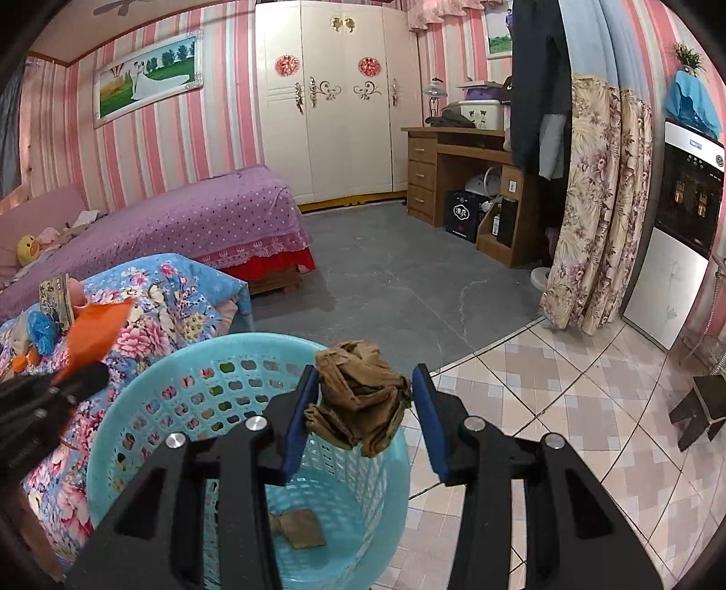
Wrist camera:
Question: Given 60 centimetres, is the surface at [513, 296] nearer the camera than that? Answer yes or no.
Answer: No.

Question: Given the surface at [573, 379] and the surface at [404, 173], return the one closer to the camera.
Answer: The surface at [573, 379].

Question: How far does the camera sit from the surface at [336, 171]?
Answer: Around 235 centimetres.

